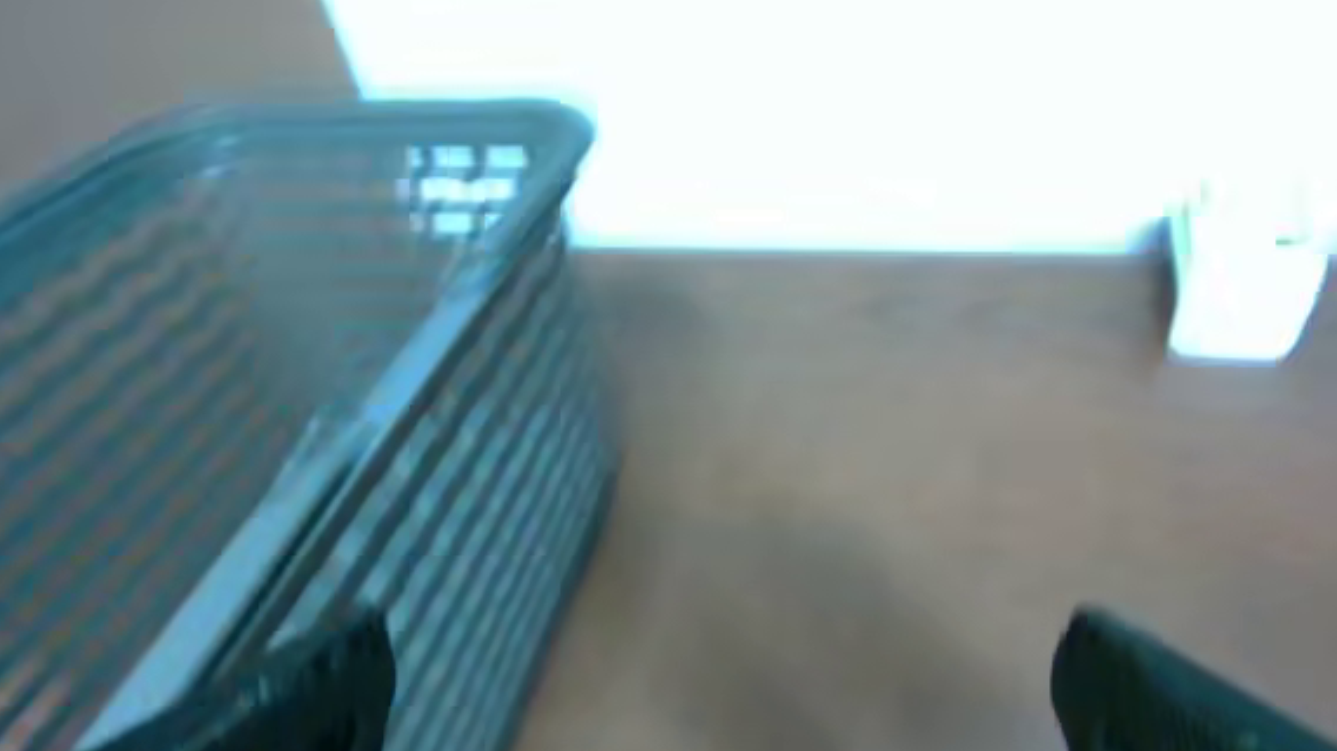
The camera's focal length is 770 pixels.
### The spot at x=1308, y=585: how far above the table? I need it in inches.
0.0 in

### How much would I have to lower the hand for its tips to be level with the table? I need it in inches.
13.4 in

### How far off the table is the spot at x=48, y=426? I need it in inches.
7.4 in

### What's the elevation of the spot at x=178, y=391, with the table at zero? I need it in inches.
6.0 in

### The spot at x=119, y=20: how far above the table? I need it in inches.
11.9 in

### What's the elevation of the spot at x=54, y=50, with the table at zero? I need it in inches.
11.9 in

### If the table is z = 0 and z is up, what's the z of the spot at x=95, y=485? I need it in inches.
5.8 in

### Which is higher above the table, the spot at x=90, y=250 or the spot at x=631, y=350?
the spot at x=90, y=250

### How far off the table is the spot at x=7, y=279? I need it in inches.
9.9 in

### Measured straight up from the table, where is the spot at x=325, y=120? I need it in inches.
10.3 in

